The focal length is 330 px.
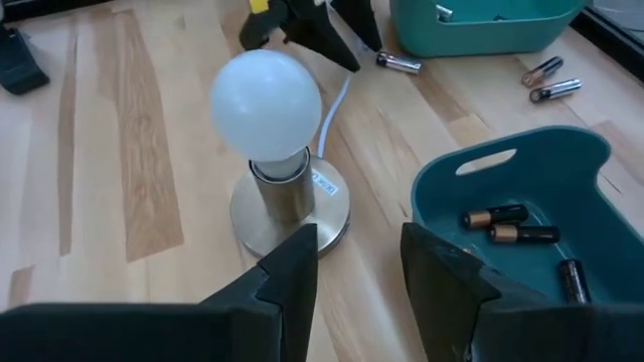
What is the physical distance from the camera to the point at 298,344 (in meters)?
0.075

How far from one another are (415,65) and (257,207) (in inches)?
9.10

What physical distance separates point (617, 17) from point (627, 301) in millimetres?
343

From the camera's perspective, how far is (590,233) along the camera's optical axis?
0.770ft

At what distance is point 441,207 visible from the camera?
0.835 feet

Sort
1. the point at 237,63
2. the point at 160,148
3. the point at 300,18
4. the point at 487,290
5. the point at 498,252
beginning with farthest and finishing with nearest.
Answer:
the point at 160,148 > the point at 300,18 > the point at 498,252 > the point at 237,63 > the point at 487,290

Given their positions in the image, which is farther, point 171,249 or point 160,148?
point 160,148

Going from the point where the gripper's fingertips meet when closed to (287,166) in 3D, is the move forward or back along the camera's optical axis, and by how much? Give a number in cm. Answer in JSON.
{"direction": "forward", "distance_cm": 8.5}

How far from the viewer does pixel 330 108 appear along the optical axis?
1.113ft

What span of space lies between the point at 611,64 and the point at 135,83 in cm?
53.7

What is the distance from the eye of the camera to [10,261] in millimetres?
263

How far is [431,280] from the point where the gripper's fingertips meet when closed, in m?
0.034

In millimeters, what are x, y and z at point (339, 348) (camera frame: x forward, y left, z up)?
(223, -9, -115)

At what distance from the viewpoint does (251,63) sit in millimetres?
156

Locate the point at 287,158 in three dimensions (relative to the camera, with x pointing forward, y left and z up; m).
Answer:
(0.176, 0.021, 0.013)

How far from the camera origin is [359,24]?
341 mm

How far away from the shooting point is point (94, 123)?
340 millimetres

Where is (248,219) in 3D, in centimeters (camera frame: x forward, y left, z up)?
(25.8, 6.2, -3.0)

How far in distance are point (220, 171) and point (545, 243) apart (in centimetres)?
28.1

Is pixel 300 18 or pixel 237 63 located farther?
pixel 300 18

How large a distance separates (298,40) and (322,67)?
5.5 centimetres

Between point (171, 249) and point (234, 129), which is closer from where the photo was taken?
point (234, 129)

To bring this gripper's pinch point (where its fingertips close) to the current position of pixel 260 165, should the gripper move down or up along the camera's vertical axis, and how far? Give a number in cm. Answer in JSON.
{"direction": "up", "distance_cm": 2.8}

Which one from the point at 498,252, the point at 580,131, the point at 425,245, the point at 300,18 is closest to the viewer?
the point at 425,245

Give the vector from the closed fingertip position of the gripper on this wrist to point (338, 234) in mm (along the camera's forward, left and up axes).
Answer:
(142, 1, -22)

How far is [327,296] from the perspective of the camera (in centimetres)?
24.2

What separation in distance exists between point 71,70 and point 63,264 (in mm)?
253
